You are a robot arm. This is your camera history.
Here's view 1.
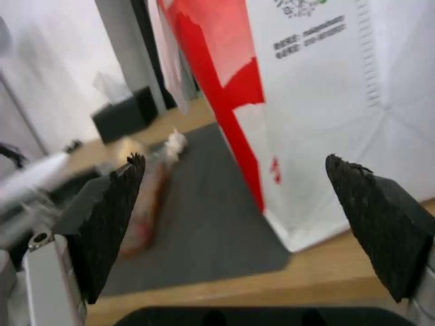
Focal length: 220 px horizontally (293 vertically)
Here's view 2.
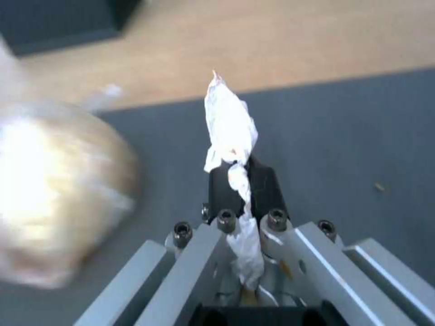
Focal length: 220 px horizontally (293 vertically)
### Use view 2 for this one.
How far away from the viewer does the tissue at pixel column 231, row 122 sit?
~12.5 cm

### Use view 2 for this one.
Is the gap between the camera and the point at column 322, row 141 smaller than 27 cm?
yes

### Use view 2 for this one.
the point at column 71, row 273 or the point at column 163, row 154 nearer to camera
the point at column 71, row 273

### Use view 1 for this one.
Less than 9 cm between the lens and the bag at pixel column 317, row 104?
no

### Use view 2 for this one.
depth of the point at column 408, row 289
~6.2 cm

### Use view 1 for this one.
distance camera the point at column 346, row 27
~17.9 cm

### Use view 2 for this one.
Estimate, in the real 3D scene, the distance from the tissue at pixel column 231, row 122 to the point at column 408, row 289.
~9.0 cm

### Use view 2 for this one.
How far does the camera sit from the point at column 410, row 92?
~18.8 cm

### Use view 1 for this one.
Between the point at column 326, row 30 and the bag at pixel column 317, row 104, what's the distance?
~4.5 cm

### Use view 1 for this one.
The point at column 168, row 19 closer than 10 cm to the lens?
no

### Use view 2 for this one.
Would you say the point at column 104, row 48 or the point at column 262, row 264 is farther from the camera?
the point at column 104, row 48

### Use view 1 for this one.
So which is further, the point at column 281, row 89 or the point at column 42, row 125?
the point at column 42, row 125

